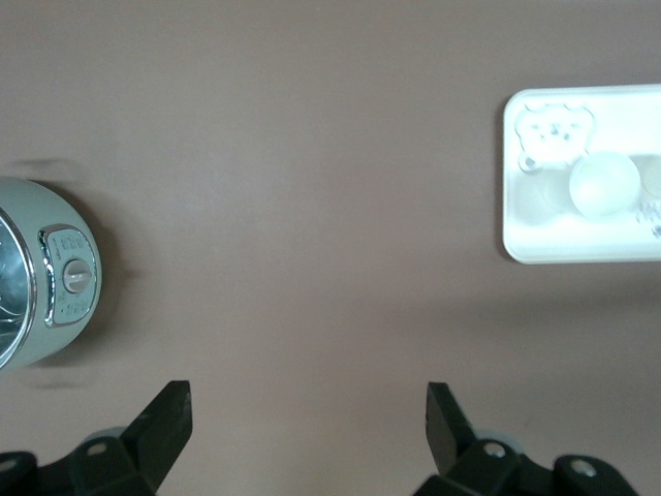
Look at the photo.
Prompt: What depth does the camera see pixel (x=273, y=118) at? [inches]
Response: Roughly 20.9 in

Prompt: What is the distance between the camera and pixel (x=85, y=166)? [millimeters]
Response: Roughly 545 mm

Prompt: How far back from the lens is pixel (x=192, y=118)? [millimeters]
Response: Roughly 535 mm

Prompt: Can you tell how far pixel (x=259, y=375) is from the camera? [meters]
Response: Roughly 0.564 m

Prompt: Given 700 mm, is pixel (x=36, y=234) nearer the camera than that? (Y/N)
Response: Y

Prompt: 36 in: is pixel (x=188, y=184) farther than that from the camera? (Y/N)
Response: N

